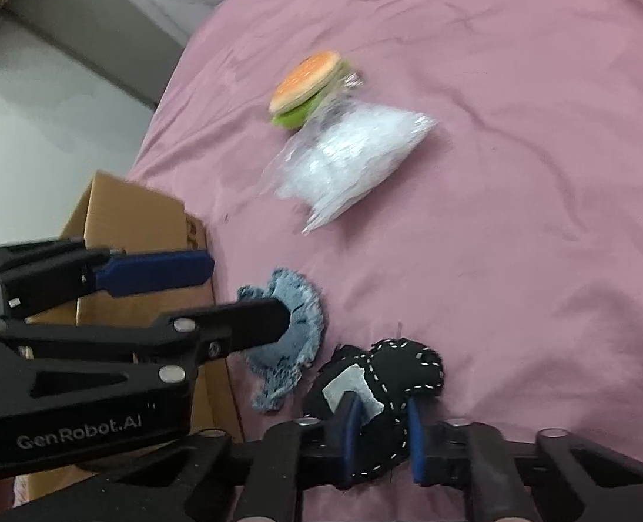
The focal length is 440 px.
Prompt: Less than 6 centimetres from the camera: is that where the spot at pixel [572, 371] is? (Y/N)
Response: N

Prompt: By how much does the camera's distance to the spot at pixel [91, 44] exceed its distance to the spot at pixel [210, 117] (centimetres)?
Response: 86.2 centimetres

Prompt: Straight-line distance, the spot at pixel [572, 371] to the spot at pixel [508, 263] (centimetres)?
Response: 4.6 centimetres

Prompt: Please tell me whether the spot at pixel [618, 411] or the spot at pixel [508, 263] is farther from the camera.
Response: The spot at pixel [508, 263]

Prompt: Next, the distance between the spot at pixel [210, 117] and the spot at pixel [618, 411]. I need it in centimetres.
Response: 40.3 centimetres

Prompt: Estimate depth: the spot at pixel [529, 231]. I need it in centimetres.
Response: 14.4 centimetres

